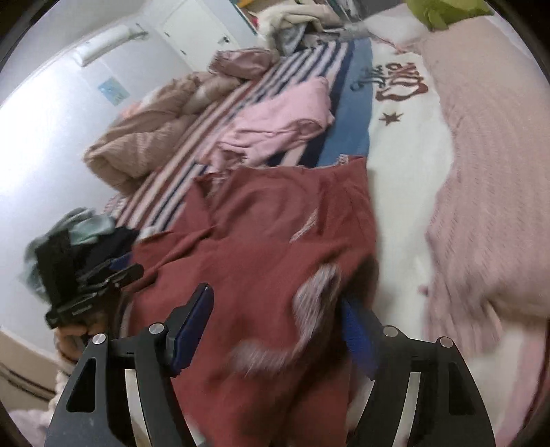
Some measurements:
Which of these is closer to the viewer: the point at (389, 266) or the point at (139, 168)?
the point at (389, 266)
If I drew a straight line from the point at (139, 168) to the point at (178, 202), how long would it be?
407mm
Does the point at (416, 224) lie beyond 360mm of the camera? True or false?
false
Please report the distance between the lens and the point at (178, 202).
407mm
Which one is less deep in the scene, the point at (184, 214) or the point at (378, 165)?
the point at (378, 165)
